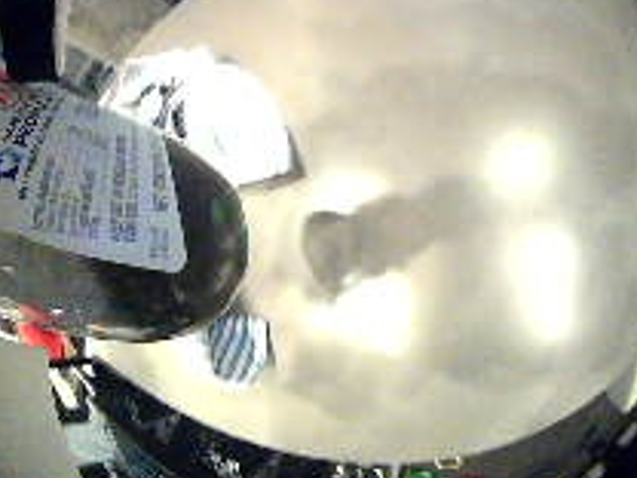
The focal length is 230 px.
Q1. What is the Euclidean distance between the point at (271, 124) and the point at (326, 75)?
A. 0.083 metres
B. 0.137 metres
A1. A. 0.083 metres

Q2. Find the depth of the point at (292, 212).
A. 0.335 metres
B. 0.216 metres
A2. B. 0.216 metres

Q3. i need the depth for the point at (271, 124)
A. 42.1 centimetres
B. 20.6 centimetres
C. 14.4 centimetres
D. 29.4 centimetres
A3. B. 20.6 centimetres

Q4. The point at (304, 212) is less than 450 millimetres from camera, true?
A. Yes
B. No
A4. A. Yes

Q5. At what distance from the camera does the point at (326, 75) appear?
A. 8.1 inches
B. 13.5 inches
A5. A. 8.1 inches

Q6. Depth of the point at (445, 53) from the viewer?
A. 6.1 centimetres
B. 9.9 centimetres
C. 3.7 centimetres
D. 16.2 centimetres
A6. D. 16.2 centimetres

